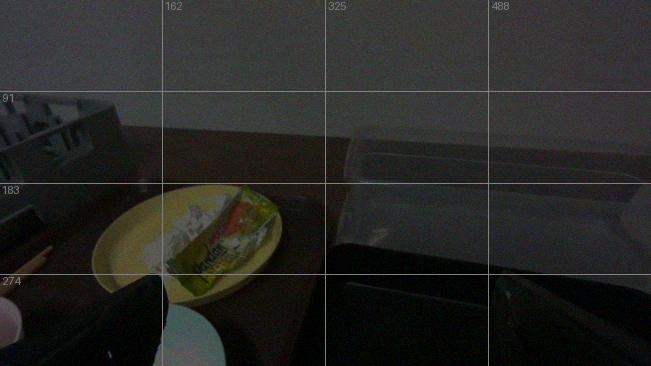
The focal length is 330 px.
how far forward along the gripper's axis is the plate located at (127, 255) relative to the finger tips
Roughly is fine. 20 cm
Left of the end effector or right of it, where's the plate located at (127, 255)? Left
